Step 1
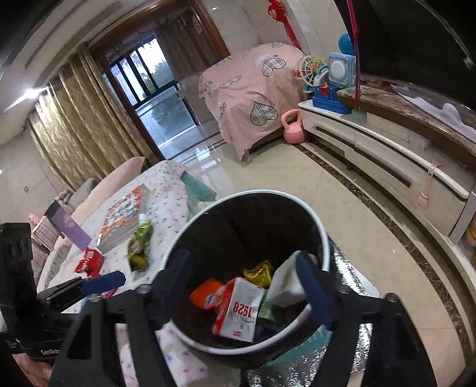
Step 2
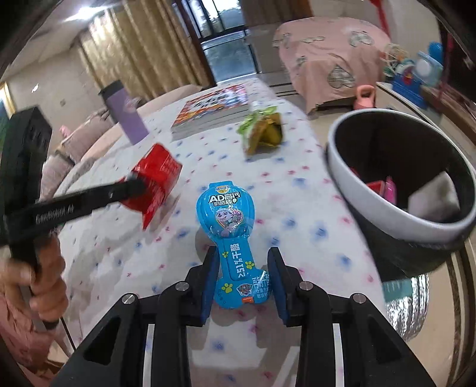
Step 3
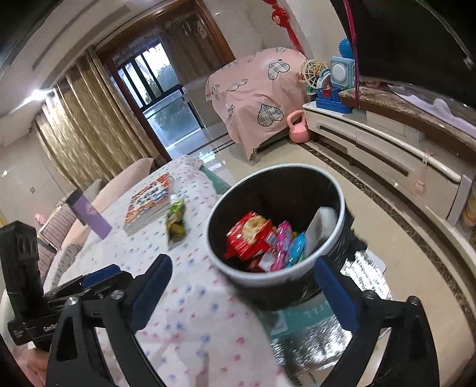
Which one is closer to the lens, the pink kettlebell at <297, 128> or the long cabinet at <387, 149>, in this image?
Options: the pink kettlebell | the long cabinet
the long cabinet
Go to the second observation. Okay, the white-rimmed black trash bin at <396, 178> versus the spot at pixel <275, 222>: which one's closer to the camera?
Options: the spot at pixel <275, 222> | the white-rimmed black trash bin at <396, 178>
the spot at pixel <275, 222>
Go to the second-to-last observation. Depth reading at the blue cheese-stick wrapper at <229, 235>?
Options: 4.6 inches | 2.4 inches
4.6 inches
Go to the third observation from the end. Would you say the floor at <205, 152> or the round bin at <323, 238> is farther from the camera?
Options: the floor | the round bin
the floor
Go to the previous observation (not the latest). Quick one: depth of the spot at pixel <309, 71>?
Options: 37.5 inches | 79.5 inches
37.5 inches
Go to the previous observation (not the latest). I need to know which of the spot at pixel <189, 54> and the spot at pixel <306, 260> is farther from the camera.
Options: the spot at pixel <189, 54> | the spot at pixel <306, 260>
the spot at pixel <189, 54>
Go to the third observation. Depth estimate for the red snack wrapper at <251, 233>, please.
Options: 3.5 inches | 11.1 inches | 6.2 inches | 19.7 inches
11.1 inches
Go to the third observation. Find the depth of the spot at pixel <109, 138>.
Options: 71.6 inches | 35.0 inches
71.6 inches
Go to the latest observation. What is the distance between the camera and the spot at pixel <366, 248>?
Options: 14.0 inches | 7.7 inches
7.7 inches
